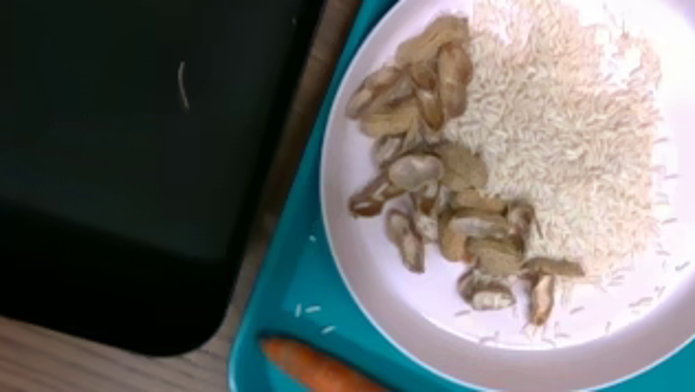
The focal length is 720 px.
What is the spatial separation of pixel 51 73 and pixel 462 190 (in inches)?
6.43

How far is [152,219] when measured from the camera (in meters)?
0.30

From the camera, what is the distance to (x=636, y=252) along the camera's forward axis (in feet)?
0.98

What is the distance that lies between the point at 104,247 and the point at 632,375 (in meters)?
0.23

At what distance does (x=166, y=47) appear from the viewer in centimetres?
28.6

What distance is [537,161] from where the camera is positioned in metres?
0.28

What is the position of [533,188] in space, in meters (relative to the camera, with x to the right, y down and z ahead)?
(0.075, -0.003, 0.280)

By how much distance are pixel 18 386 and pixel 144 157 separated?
0.12 metres

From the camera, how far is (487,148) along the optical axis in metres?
0.28

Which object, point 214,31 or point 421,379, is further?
point 421,379

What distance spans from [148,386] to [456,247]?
14.9cm

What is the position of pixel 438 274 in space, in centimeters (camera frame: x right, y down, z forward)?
(3.9, 3.3, 30.1)

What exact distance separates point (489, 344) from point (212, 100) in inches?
6.11

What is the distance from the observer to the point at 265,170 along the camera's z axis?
29.4 cm

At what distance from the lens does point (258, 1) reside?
28.1 centimetres

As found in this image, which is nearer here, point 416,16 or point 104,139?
point 416,16

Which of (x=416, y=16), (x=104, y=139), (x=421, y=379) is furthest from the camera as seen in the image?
(x=421, y=379)

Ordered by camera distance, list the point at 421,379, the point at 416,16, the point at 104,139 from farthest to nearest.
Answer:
the point at 421,379, the point at 104,139, the point at 416,16

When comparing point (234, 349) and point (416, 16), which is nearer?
point (416, 16)

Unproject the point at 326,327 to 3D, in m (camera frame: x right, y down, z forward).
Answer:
(-0.008, 0.057, 0.313)

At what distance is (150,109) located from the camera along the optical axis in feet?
0.96

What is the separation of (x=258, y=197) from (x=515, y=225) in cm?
10.4

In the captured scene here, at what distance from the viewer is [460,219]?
0.28 metres
